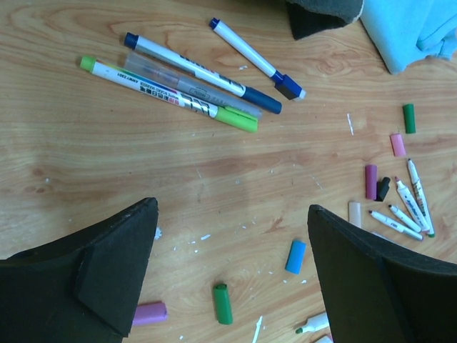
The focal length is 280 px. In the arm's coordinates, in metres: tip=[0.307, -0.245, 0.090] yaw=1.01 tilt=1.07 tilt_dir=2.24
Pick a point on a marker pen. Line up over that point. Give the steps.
Marker pen: at (405, 194)
Where the gripper would land: (179, 205)
Gap right in the image: about 0.317 m
Gap up in the image: about 0.020 m
Image right, in the arm's axes = (cos(yaw), sin(yaw)) = (cos(1.01), sin(1.01)) = (0.532, 0.847)
Image up, in the arm's axes = (-sin(yaw), cos(yaw)) = (-0.847, 0.532)
Move = gap right * image right + gap up * image up = 0.317 * (0.532, 0.847) + 0.020 * (-0.847, 0.532) = (0.152, 0.279) m
Goal = tip + move = (0.307, -0.245) + (0.152, 0.279) = (0.459, 0.034) m
Length of the move = sqrt(0.152^2 + 0.279^2) = 0.318 m
Lined up before the move (within 0.02 m)? 0.318 >= 0.02, so no
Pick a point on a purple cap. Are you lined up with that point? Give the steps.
Purple cap: at (150, 314)
Where the gripper would land: (179, 205)
Gap right in the image: about -0.021 m
Gap up in the image: about -0.076 m
Image right, in the arm's axes = (cos(yaw), sin(yaw)) = (cos(1.01), sin(1.01)) = (0.532, 0.847)
Image up, in the arm's axes = (-sin(yaw), cos(yaw)) = (-0.847, 0.532)
Move = gap right * image right + gap up * image up = -0.021 * (0.532, 0.847) + (-0.076) * (-0.847, 0.532) = (0.053, -0.058) m
Goal = tip + move = (0.307, -0.245) + (0.053, -0.058) = (0.360, -0.303) m
Length of the move = sqrt(0.053^2 + (-0.058)^2) = 0.079 m
Lined up (within 0.02 m)? 0.079 >= 0.02, so no
